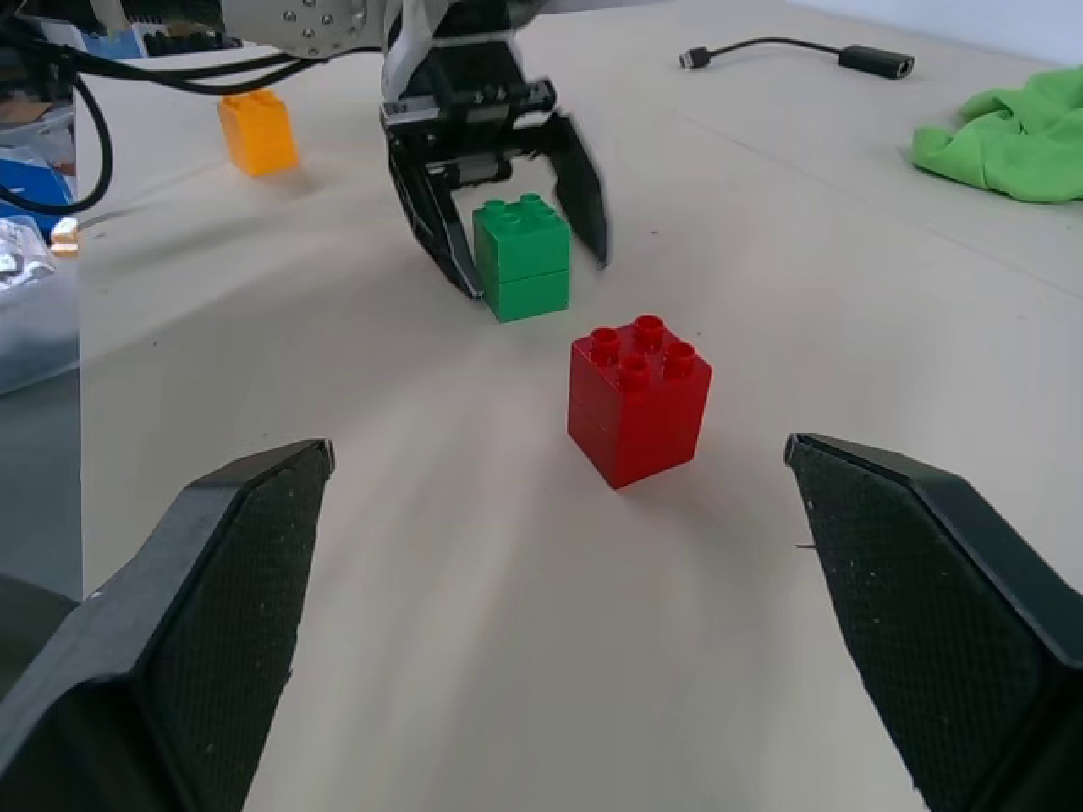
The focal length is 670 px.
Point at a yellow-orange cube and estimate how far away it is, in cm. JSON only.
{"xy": [259, 134], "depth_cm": 38.4}
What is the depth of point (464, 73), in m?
0.28
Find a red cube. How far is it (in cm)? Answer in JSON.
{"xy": [638, 401], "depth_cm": 19.0}
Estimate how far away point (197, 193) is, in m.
0.39
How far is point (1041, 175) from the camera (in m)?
0.37
